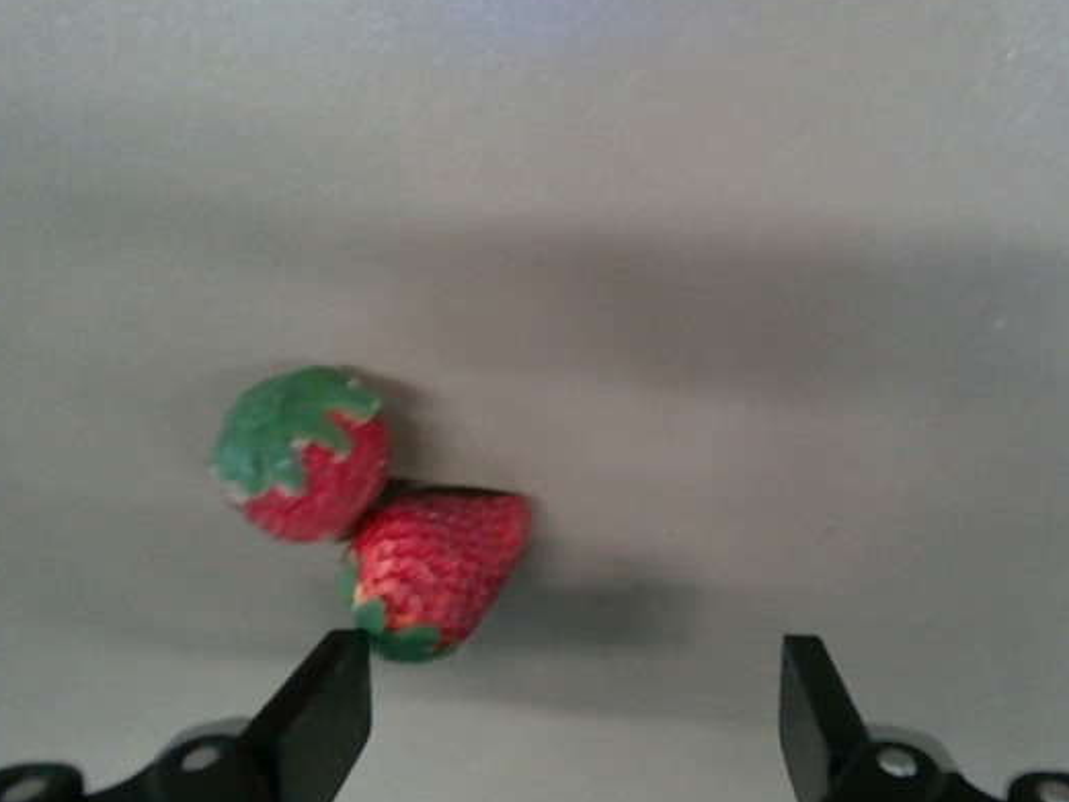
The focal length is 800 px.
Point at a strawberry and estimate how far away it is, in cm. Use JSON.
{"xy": [298, 466], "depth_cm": 13.7}
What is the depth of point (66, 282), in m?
0.151
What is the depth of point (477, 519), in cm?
15.9
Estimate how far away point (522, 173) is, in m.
0.148
